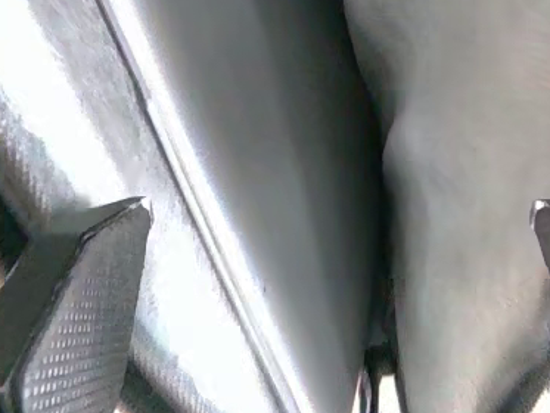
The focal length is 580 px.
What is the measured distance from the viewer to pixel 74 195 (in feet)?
0.311

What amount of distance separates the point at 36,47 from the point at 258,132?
0.254 ft

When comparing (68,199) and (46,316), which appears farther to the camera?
(68,199)

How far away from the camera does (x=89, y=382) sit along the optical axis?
0.077 m

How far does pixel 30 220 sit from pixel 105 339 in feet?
0.074

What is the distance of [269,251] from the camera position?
15.8 centimetres

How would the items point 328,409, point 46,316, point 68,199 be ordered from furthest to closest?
1. point 328,409
2. point 68,199
3. point 46,316

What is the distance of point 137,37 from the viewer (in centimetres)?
11.3

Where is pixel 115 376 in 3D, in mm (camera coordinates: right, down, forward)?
(-23, 24, 86)

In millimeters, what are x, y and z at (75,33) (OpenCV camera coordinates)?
(-34, -29, 97)

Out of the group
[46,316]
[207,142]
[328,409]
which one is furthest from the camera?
[328,409]

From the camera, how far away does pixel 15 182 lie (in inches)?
3.36

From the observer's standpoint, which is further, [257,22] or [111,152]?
[257,22]

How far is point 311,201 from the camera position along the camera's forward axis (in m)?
0.184

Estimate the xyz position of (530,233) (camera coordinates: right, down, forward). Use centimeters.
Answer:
(5.0, 0.5, 11.3)

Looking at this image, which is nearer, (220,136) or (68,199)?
(68,199)

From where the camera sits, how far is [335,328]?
0.199 m

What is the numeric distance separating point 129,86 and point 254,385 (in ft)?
0.270

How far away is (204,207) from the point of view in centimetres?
13.4

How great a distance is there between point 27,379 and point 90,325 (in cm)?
1.5

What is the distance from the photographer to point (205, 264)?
13.4 cm

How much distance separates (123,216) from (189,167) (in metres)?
0.043

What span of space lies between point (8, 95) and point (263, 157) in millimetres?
84
